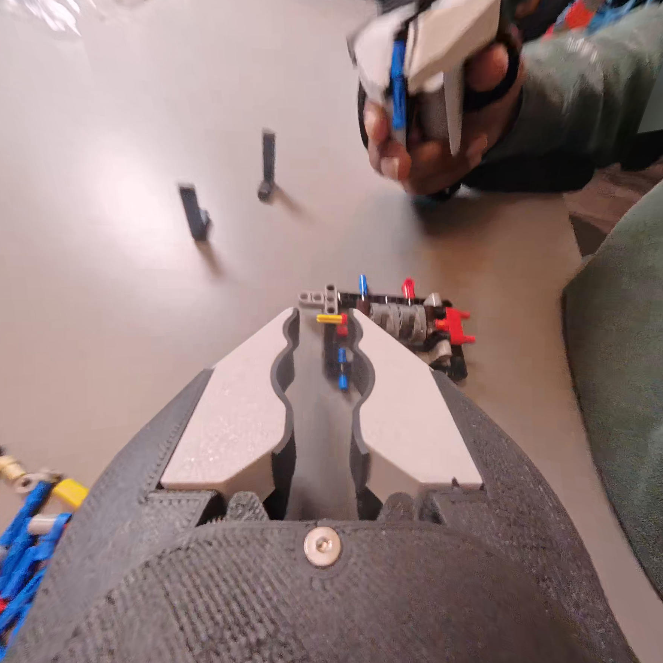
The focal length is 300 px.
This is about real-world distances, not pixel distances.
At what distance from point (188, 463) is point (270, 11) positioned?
0.531 metres

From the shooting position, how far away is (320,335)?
0.624 ft

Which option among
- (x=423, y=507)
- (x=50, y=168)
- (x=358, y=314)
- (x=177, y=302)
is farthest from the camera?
(x=50, y=168)

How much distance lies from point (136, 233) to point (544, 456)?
0.958ft

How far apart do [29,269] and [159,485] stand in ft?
0.627

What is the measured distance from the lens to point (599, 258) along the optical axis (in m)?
0.227

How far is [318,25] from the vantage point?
0.392 meters

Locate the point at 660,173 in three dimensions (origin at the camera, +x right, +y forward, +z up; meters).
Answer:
(2.124, 2.045, 1.008)

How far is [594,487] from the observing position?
0.178 metres

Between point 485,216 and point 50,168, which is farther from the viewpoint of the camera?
point 485,216

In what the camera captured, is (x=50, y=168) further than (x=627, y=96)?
No

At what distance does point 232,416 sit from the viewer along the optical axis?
7.7 cm

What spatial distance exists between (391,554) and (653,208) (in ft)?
0.936

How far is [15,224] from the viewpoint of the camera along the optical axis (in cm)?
18.3

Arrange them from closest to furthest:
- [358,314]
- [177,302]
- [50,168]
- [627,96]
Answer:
1. [358,314]
2. [177,302]
3. [50,168]
4. [627,96]

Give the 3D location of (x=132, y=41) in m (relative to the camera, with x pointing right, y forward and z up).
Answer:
(-0.194, 0.297, 0.280)

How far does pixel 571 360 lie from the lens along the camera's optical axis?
0.219 meters

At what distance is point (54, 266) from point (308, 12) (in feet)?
1.488

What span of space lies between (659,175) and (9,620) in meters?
3.146

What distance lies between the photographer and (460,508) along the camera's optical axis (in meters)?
0.059

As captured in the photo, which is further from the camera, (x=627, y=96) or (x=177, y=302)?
(x=627, y=96)

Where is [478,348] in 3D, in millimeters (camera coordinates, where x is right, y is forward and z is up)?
(101, 210, -13)

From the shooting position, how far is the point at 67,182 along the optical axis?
20.6 centimetres
